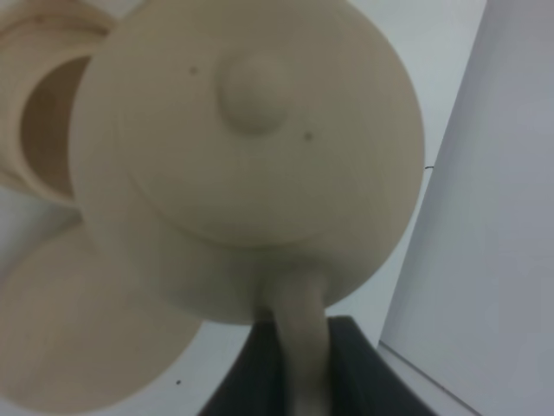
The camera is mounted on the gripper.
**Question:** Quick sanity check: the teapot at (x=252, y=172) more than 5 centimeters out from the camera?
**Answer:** Yes.

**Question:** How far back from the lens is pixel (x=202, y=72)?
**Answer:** It's about 0.116 meters away.

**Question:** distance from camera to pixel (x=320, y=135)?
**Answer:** That's 0.117 meters.

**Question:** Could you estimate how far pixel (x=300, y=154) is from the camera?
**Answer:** About 0.117 meters from the camera.

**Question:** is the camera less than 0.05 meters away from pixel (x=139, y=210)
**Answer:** No.

